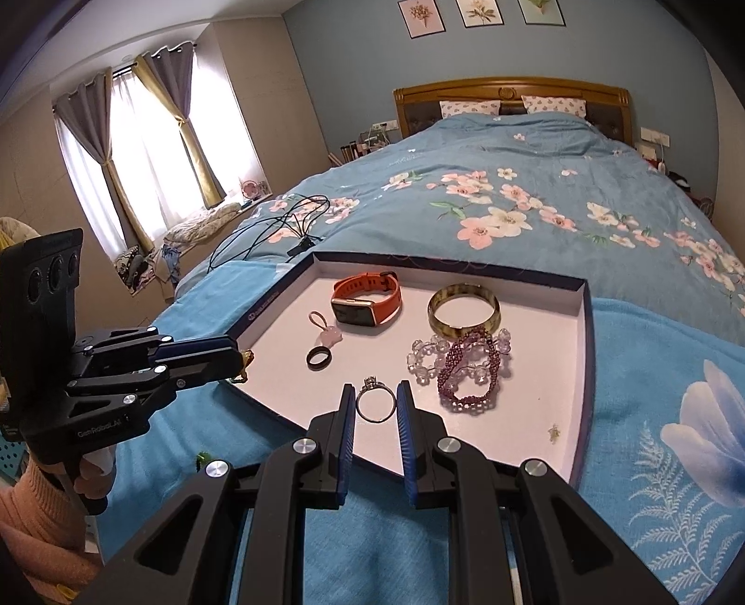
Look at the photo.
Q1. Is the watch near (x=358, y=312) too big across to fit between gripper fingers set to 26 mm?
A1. yes

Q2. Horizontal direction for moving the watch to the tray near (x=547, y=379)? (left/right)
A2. right

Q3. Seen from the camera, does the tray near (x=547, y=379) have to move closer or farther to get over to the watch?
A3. farther

